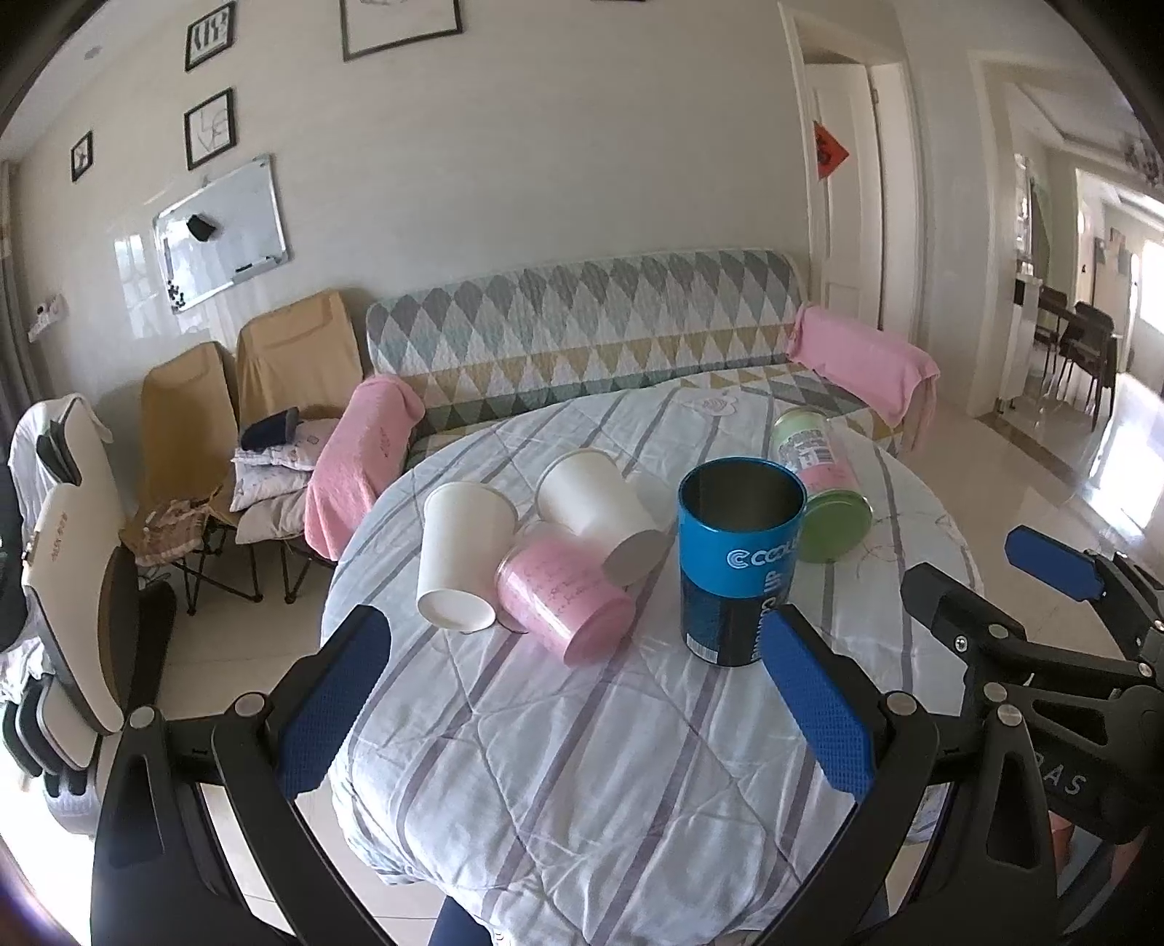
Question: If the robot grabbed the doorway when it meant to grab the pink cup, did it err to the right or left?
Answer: right

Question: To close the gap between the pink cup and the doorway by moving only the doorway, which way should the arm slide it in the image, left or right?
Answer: left

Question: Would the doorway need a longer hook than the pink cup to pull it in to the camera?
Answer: yes

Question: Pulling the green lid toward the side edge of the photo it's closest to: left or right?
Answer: right

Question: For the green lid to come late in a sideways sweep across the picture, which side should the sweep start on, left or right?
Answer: left

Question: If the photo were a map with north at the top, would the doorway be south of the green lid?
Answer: no

